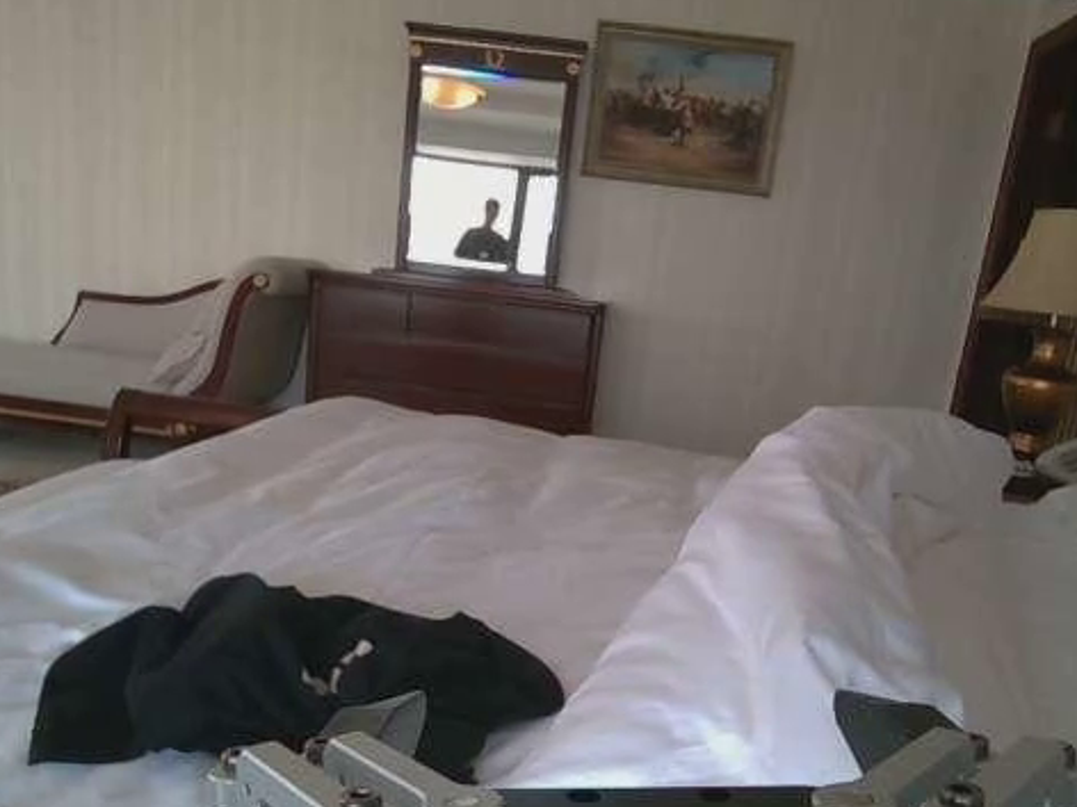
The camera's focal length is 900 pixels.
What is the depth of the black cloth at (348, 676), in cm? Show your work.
True size ≈ 39.9 cm
Opposite edges: (54, 665), (558, 684)
Size in pixels = √((558 - 54)² + (684 - 665)²) = 504 px
Distance from the camera = focal length × true size / size in pixels = 900 × 39.9 / 504 = 71.2 cm
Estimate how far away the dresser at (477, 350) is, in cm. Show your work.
True size ≈ 110.7 cm
Opposite edges: (310, 331), (596, 365)
Size in pixels = √((596 - 310)² + (365 - 331)²) = 288 px
Distance from the camera = focal length × true size / size in pixels = 900 × 110.7 / 288 = 345.9 cm
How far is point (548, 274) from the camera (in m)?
3.783
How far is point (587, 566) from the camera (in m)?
1.120
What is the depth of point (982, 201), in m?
3.669
